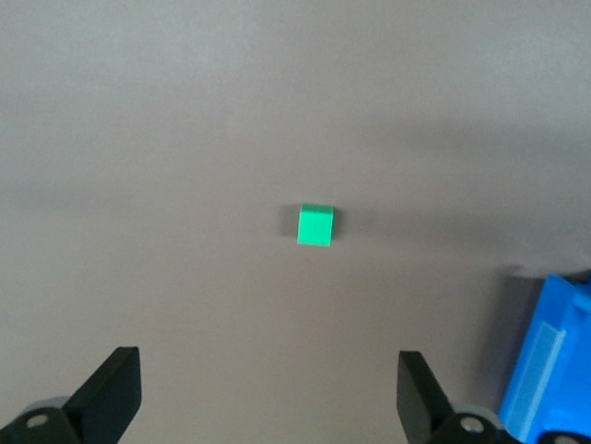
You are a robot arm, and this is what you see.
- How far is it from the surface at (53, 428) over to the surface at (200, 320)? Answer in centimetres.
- 45.0 centimetres
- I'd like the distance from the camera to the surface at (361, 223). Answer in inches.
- 19.3 inches
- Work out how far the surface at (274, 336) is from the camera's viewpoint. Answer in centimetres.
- 54.1 centimetres
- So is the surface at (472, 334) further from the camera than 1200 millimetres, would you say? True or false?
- false
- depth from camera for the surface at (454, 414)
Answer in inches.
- 4.4 inches
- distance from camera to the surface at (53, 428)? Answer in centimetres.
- 10.2 centimetres
